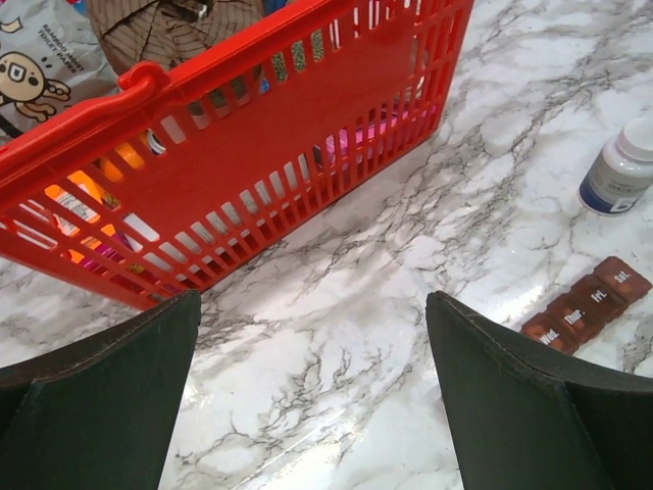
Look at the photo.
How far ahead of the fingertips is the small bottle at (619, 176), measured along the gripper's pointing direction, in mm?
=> 190
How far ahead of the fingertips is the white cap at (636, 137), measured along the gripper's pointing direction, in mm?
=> 201
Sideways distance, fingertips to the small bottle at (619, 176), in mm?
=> right 261
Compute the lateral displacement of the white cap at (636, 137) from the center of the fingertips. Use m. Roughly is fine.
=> right 0.26
